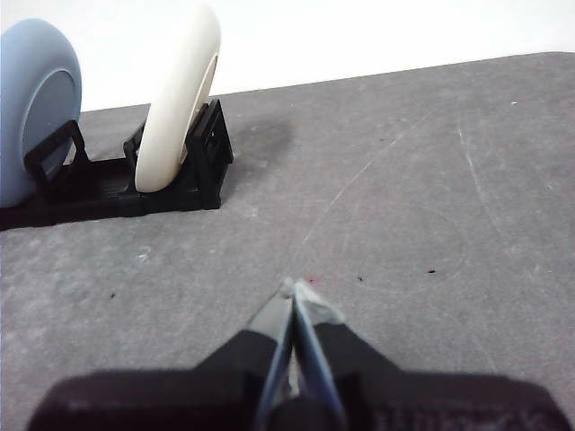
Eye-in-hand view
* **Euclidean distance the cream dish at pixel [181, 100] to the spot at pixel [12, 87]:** 0.15 meters.
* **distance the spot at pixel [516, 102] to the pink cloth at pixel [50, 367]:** Pink cloth not found.
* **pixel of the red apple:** Not found.
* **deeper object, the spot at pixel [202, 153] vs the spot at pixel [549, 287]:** The spot at pixel [202, 153].
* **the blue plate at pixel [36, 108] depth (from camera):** 0.39 meters.
